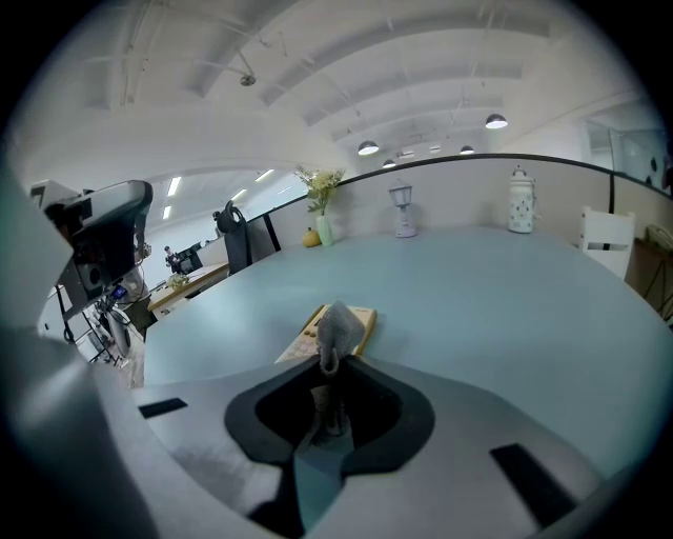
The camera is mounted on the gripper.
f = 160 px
<question>What's the distance to the grey cloth from the camera position? Answer in centimetres. No need to be exact. Not visible? Then just say "missing".</question>
<answer>Approximately 10 cm.</answer>
